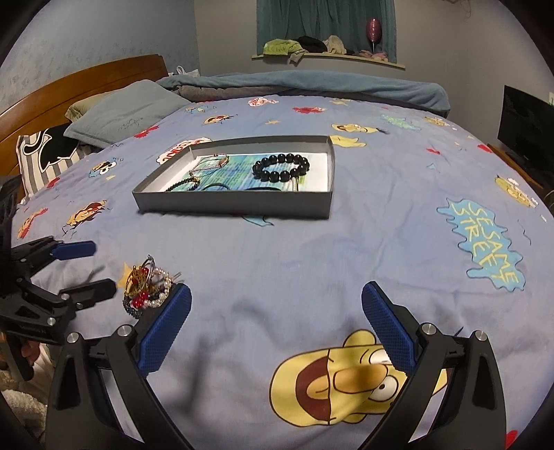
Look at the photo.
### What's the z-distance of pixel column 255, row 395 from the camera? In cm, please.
10.7 cm

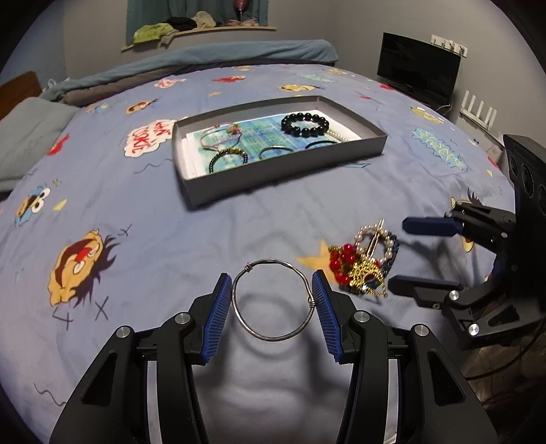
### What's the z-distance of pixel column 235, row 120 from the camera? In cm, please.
34.3 cm

